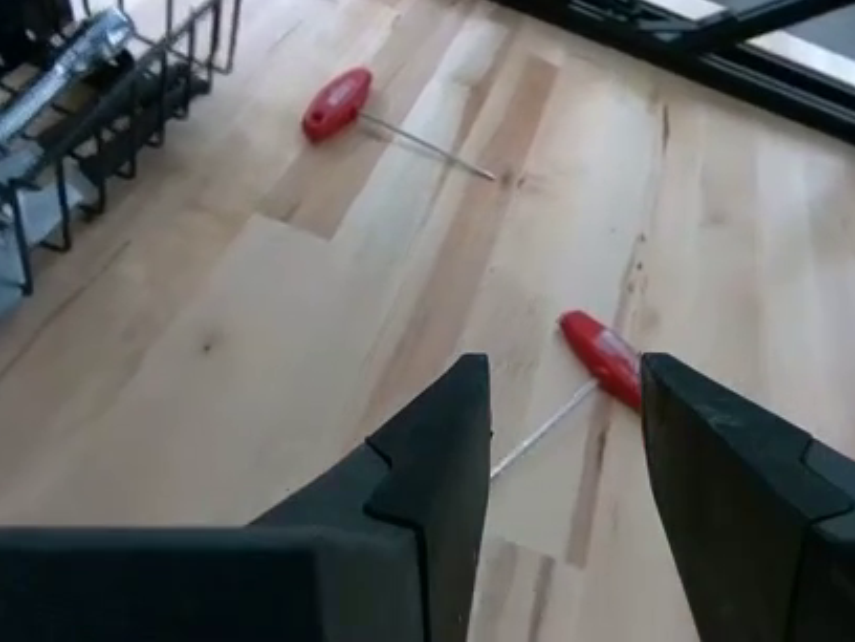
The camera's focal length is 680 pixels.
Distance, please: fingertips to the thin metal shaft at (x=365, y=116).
Approximately 387 mm.
